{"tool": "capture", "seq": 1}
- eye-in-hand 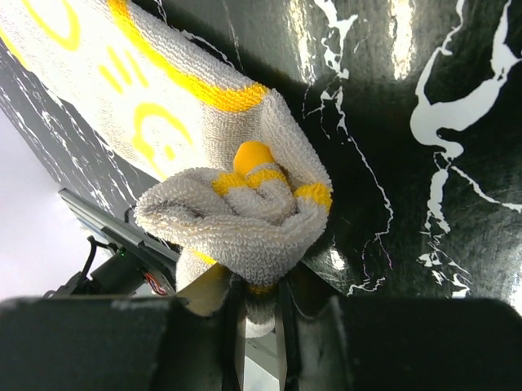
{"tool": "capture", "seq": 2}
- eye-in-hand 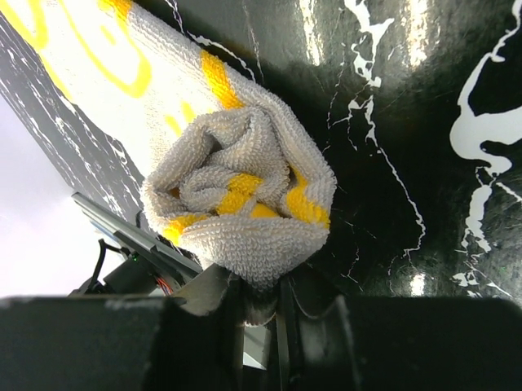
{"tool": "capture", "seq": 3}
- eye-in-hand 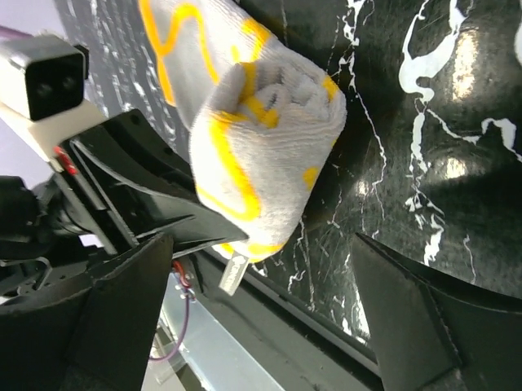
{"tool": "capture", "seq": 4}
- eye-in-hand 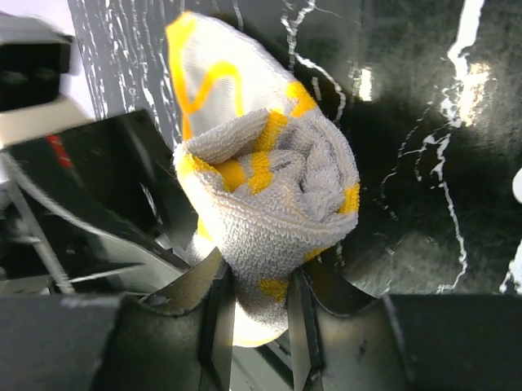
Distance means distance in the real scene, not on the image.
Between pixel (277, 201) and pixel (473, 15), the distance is 8.5 centimeters.
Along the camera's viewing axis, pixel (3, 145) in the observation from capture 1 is 55.9 centimeters out.
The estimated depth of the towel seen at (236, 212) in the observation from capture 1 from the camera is 11.2 centimeters.
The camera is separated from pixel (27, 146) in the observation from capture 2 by 57.5 centimeters.
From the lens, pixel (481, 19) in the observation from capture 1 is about 7.3 centimeters away.
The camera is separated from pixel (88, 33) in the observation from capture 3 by 46.4 centimeters.
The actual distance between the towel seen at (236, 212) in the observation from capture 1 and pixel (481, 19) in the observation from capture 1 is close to 8.5 centimeters.
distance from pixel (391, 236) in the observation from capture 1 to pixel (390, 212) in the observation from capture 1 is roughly 1.3 centimeters
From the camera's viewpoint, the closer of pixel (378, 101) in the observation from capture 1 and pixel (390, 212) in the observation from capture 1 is pixel (378, 101) in the observation from capture 1.
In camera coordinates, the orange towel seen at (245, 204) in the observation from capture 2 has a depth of 11.0 centimeters.
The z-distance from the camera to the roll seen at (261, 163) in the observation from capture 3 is 14.3 centimeters.
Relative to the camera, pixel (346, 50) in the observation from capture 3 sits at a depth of 14.7 centimeters.
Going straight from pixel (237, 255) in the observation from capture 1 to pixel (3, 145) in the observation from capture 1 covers 65.7 centimeters.
